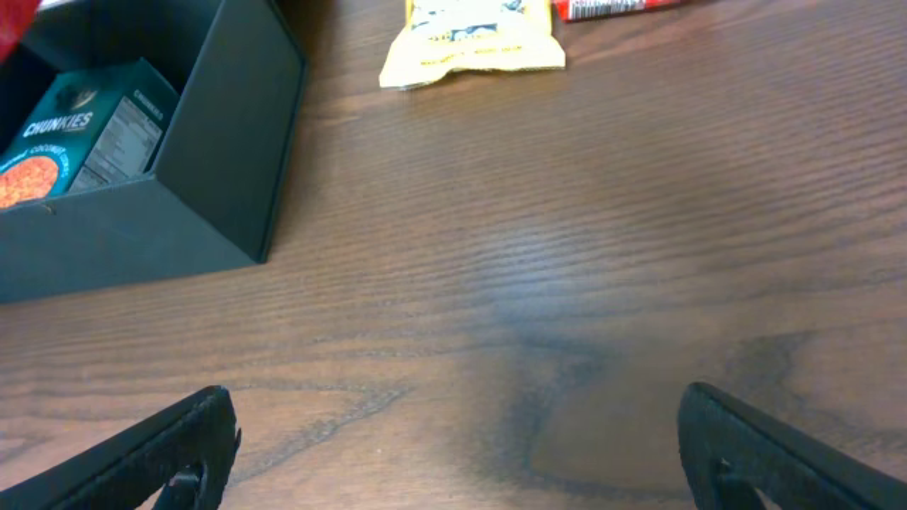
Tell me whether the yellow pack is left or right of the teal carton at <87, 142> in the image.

right

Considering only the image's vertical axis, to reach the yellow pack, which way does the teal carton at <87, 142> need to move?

up

